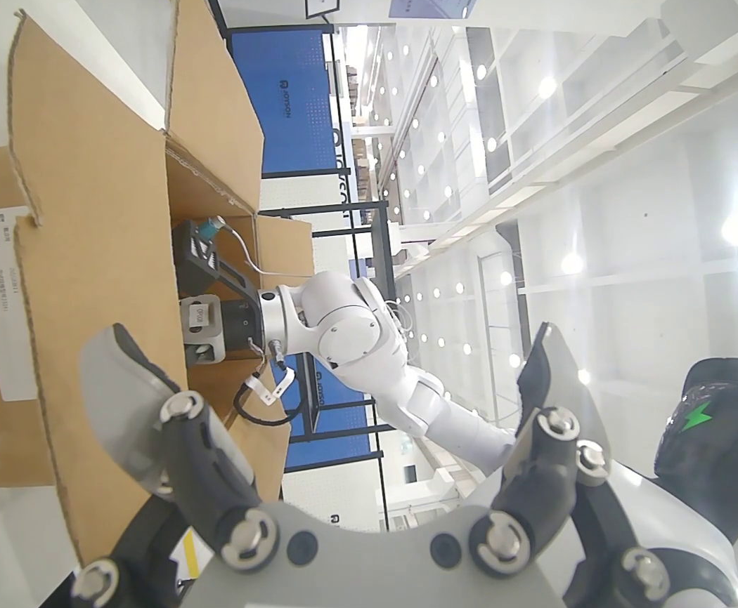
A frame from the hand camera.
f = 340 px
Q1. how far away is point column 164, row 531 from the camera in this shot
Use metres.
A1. 0.078 m.

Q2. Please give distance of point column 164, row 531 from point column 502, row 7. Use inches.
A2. Around 157.8 in.

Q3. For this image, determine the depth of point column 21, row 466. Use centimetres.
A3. Looks like 25.1 cm.

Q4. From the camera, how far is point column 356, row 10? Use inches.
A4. It's 110.5 in away.

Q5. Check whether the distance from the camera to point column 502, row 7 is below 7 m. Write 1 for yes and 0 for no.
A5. 1

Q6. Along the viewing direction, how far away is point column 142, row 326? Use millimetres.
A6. Around 178 mm.

